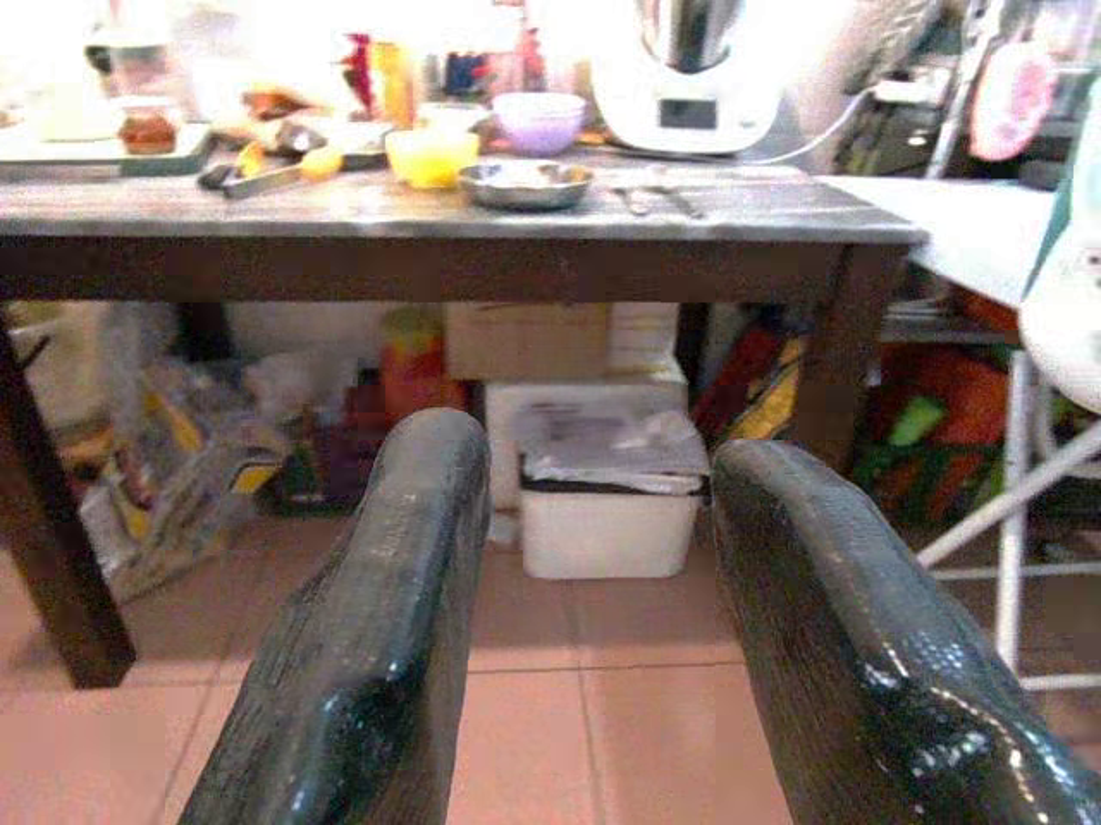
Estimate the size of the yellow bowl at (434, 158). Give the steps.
Actual size: about 9.5 cm
Edges: (389, 158), (475, 158)
Apparent size = 475 - 389 = 86 px
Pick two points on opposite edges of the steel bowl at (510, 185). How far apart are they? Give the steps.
Actual size: about 12.8 cm
Edges: (461, 185), (587, 185)
Apparent size = 587 - 461 = 126 px
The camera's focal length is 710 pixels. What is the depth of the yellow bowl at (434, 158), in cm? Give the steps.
Distance from the camera = focal length * actual size / apparent size = 710 * 9.5 / 86 = 78.4 cm
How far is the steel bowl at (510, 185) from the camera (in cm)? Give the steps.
Distance from the camera = focal length * actual size / apparent size = 710 * 12.8 / 126 = 72.1 cm
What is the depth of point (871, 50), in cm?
111.5
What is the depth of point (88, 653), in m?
0.942
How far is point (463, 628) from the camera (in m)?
0.080
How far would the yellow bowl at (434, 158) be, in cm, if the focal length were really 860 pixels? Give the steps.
Distance from the camera = focal length * actual size / apparent size = 860 * 9.5 / 86 = 95.0 cm
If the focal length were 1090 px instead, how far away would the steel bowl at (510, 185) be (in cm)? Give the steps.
Distance from the camera = focal length * actual size / apparent size = 1090 * 12.8 / 126 = 110.7 cm
